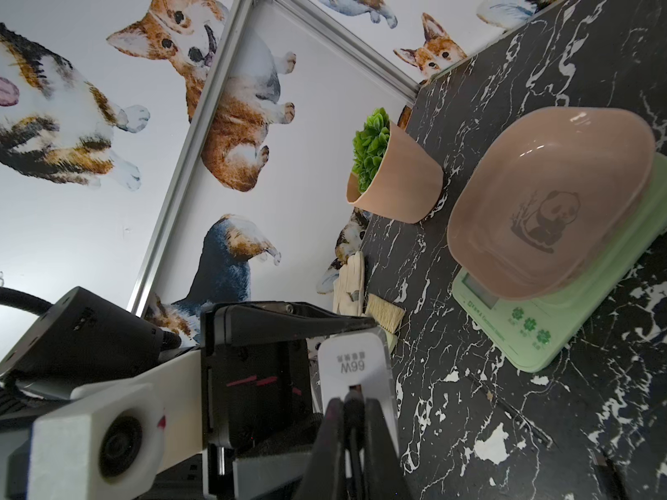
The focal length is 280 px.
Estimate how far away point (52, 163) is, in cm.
52.8
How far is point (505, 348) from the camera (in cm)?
25.9
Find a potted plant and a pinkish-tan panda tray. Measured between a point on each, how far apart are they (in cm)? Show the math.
Potted plant: at (394, 188), depth ≈ 41.7 cm
Pinkish-tan panda tray: at (558, 181), depth ≈ 24.5 cm
Gap across the image ≈ 12.7 cm
Depth gap = 41.7 − 24.5 = 17.2 cm
Distance = √(gap across the image² + depth gap²) = √(12.7² + 17.2²) = 21.4 cm
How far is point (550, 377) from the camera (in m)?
0.238
